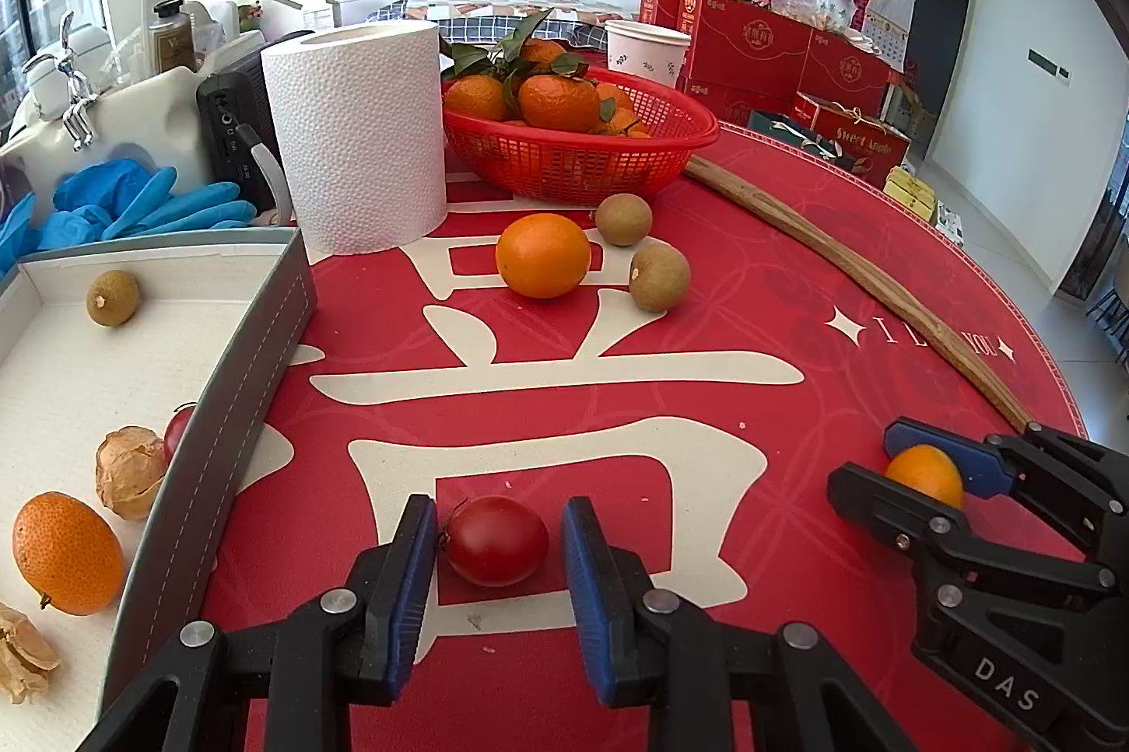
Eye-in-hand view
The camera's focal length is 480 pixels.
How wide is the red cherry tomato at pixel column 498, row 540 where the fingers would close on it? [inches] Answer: roughly 1.0 inches
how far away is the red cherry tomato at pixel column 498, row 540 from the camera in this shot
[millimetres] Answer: Its depth is about 106 millimetres.
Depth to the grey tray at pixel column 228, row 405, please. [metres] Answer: The grey tray at pixel column 228, row 405 sits about 0.121 metres away.
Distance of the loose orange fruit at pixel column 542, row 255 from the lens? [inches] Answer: It's roughly 6.5 inches from the lens.
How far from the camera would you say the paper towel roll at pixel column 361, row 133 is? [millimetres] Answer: Looks like 165 millimetres.
